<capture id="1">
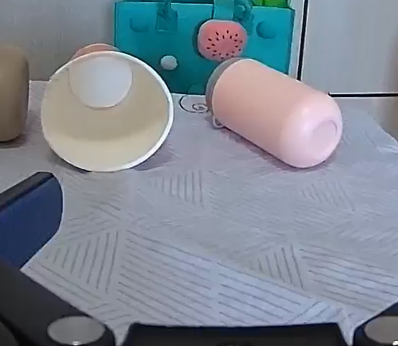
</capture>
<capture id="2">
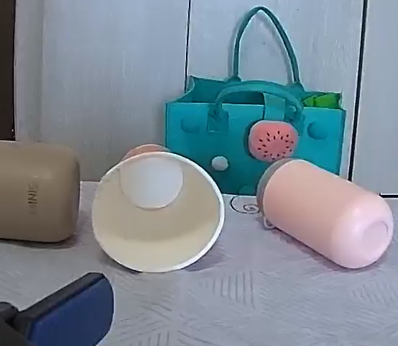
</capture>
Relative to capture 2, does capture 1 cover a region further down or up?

Down

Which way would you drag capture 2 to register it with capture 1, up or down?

Up

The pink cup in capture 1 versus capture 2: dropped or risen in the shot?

Risen

